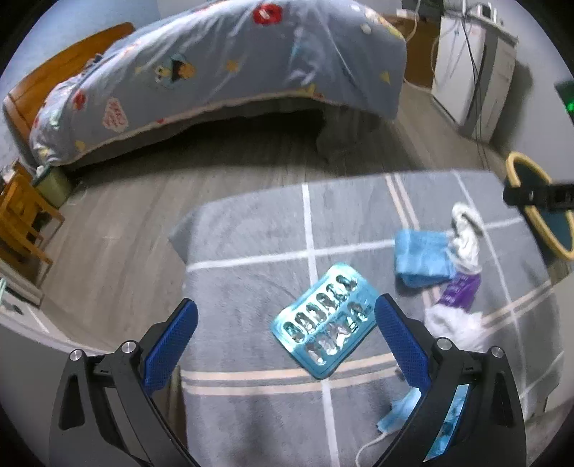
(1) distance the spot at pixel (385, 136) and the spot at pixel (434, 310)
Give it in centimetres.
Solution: It's about 73.9cm.
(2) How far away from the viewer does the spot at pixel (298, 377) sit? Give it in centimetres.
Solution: Maybe 16.7cm.
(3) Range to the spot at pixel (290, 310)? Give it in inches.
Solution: 7.6in, roughly.
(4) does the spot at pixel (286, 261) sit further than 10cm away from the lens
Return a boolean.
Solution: True
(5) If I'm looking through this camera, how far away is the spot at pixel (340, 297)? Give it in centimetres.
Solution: It's about 19.5cm away.
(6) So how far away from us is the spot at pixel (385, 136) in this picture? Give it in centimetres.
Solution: I'd say 70.1cm.
